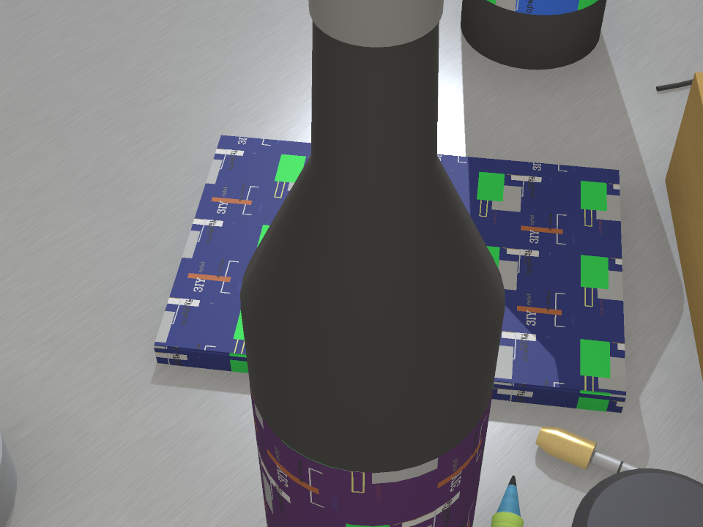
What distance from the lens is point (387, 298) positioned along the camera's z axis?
0.942ft

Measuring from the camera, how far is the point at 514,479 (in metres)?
0.49

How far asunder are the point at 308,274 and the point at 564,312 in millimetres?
277

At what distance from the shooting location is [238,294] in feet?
1.81

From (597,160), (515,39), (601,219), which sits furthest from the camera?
(515,39)

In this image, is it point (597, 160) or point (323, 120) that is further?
point (597, 160)

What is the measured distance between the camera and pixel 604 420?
1.697 ft

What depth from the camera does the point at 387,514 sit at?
345 mm

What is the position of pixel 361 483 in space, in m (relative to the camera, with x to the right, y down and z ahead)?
(0.003, 0.064, 0.331)

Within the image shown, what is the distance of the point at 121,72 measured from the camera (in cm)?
68.8

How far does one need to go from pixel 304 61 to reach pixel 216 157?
11.0 centimetres

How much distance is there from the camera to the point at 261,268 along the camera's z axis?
0.31 m

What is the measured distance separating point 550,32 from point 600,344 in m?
0.22

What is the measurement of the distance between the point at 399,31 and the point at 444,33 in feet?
1.59

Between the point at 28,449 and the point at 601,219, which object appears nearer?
the point at 28,449

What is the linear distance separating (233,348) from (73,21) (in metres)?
0.30

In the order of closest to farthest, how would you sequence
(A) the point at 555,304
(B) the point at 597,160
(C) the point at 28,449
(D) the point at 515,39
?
(C) the point at 28,449 < (A) the point at 555,304 < (B) the point at 597,160 < (D) the point at 515,39

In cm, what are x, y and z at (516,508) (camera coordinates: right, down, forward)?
(6.9, 10.3, 47.5)

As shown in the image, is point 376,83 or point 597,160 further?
point 597,160

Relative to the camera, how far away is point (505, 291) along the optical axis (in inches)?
21.72

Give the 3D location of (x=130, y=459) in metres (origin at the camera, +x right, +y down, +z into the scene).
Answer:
(-0.098, 0.087, 0.505)

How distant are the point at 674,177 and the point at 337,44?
0.40m

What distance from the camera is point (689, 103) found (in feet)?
1.89
